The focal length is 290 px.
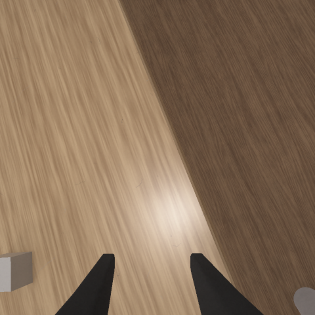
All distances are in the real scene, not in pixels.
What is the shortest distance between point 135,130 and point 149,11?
127.6 centimetres

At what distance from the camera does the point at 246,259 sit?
1109mm

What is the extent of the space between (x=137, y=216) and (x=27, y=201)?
0.397ft

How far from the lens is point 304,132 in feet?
3.683

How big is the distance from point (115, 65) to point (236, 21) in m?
1.147

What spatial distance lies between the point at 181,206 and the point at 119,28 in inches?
7.50

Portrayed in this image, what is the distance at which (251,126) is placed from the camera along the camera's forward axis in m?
1.173

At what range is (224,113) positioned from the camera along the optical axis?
1208 millimetres

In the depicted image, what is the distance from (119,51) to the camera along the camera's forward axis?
0.290m

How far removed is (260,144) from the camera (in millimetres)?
1155

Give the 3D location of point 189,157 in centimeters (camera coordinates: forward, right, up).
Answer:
(121.8, 13.4, 0.1)

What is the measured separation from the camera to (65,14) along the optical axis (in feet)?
1.029

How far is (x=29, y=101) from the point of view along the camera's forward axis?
0.309 m

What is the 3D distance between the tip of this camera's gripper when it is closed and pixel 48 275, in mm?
183

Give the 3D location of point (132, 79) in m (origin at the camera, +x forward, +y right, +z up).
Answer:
(0.282, -0.025, 0.077)

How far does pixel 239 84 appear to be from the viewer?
1.209 meters

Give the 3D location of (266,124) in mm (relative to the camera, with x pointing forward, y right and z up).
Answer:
(1161, 433, 132)

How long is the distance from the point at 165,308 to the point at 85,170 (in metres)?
0.144

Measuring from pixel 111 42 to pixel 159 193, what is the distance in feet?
0.536
